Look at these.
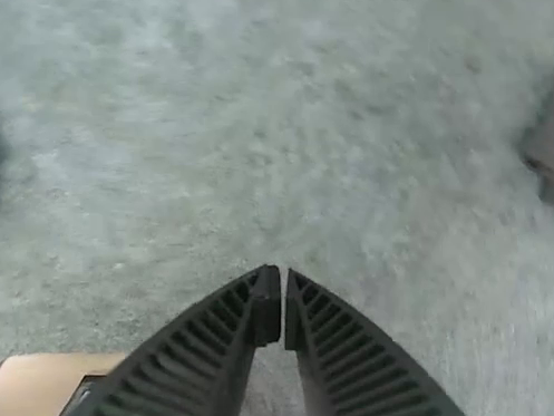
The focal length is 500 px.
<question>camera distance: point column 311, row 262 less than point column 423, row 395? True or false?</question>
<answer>false</answer>
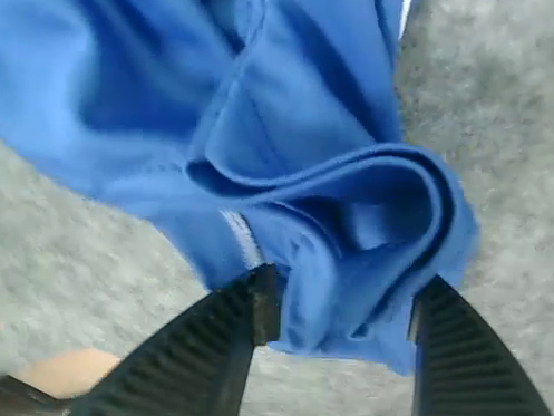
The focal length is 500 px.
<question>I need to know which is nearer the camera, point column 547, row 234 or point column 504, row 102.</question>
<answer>point column 504, row 102</answer>
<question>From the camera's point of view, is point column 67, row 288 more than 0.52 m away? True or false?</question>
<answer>false</answer>
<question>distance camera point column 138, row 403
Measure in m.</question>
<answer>around 0.086 m</answer>
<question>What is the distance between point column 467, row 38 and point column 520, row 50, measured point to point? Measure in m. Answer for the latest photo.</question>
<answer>around 0.015 m</answer>
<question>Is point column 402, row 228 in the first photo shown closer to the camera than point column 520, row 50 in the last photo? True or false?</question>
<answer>false</answer>
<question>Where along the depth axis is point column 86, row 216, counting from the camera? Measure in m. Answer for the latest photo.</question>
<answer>around 0.195 m</answer>
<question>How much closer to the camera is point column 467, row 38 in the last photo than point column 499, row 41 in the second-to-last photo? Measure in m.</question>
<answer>0.104 m</answer>
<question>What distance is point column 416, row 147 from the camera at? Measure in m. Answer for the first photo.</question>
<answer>around 0.244 m</answer>
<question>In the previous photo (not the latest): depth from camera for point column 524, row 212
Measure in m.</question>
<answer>around 0.253 m</answer>
